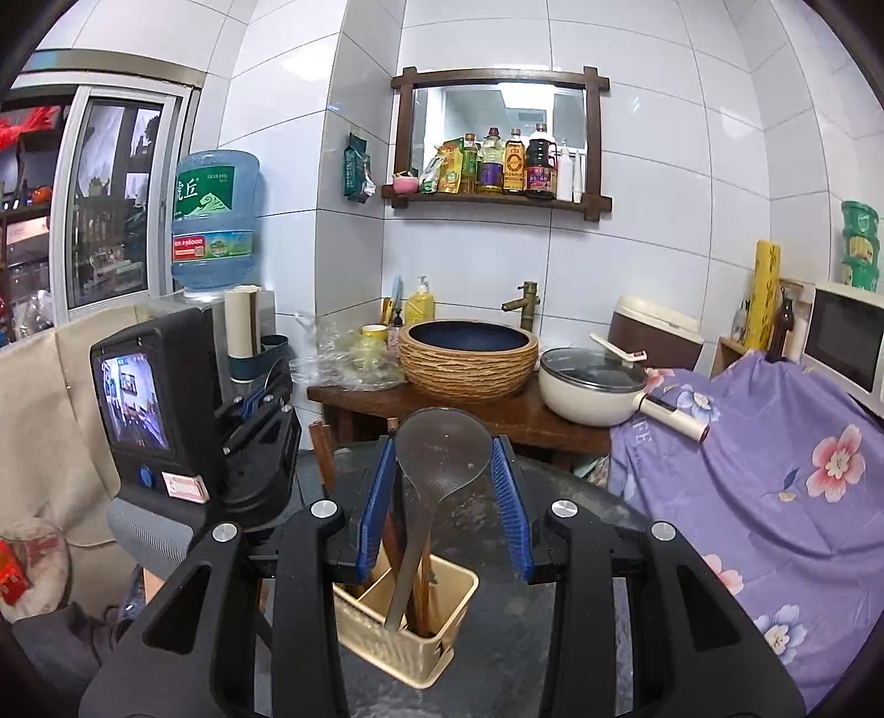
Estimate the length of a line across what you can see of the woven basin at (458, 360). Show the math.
Actual size ≈ 34.5 cm
Edges: (400, 361), (535, 361)
Apparent size = 535 - 400 = 135 px
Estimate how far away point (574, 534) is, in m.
0.067
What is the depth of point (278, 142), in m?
0.774
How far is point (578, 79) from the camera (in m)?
0.791
